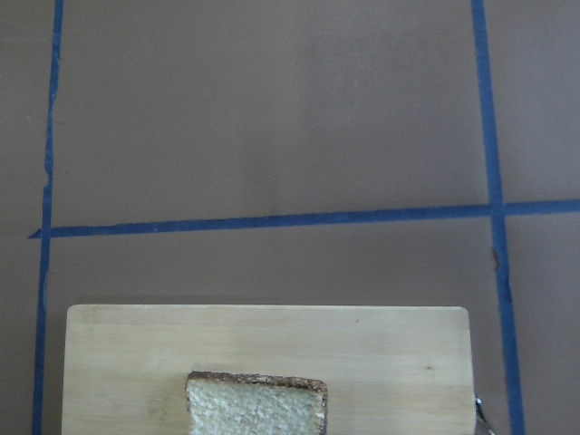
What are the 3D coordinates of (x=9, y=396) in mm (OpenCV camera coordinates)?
(-261, 167, 386)

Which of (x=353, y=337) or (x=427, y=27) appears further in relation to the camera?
(x=427, y=27)

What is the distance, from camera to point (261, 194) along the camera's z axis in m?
0.367

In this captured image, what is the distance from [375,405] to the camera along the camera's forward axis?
1.042 feet

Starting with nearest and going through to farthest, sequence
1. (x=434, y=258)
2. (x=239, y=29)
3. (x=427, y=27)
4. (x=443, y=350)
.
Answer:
1. (x=443, y=350)
2. (x=434, y=258)
3. (x=427, y=27)
4. (x=239, y=29)

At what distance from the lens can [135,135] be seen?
1.302 ft

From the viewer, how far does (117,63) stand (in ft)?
1.346

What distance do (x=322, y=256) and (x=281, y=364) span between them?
92 millimetres

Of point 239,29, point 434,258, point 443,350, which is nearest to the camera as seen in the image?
point 443,350

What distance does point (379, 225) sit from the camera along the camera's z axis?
346 mm

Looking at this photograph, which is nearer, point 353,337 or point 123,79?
point 353,337

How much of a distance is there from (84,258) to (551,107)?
423 mm

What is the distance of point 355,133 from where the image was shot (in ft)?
1.179

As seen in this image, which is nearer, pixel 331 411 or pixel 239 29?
pixel 331 411

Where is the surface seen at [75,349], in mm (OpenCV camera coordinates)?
(-188, 116, 365)

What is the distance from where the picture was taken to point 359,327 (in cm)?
32.8

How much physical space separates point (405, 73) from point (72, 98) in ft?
1.046

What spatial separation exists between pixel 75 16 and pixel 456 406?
1.638 ft

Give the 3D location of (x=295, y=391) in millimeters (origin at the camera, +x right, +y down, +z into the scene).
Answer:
(4, 132, 317)

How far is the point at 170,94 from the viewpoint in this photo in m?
0.395

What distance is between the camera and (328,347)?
330mm

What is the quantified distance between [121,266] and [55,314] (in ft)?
0.258

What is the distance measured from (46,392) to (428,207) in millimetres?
376
